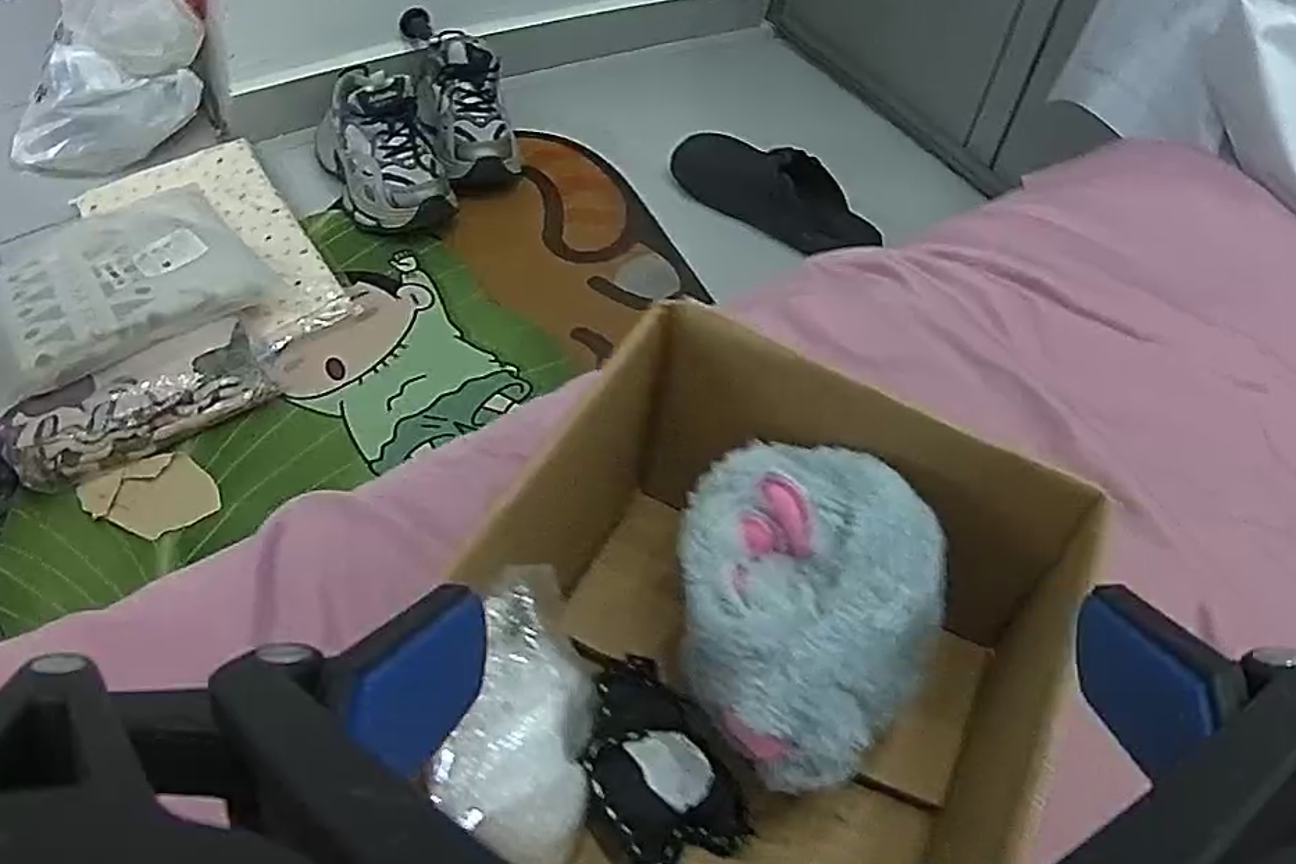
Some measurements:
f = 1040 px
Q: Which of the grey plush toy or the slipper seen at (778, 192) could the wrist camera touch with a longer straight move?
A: the slipper
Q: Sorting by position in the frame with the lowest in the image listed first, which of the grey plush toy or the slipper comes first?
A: the grey plush toy
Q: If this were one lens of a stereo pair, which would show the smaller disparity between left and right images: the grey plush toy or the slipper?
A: the slipper
